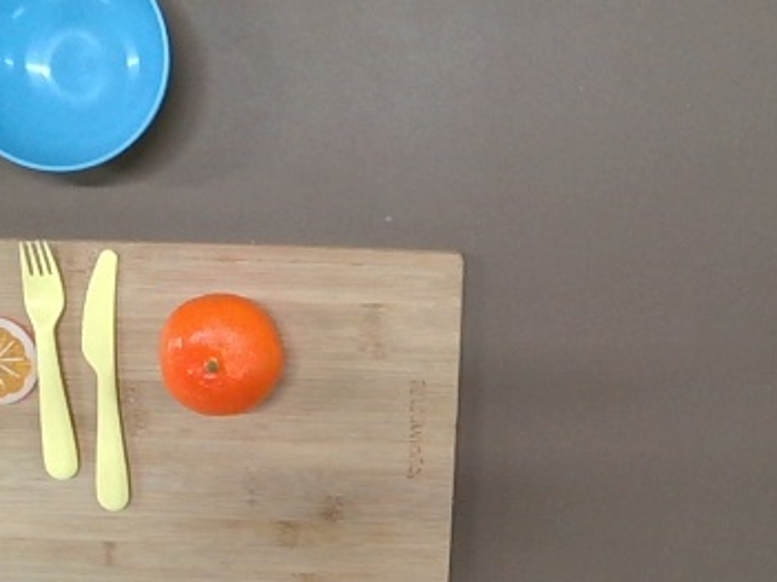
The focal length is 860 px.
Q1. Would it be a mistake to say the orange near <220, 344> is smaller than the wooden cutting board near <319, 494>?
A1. no

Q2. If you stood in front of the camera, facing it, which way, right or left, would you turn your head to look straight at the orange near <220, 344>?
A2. right

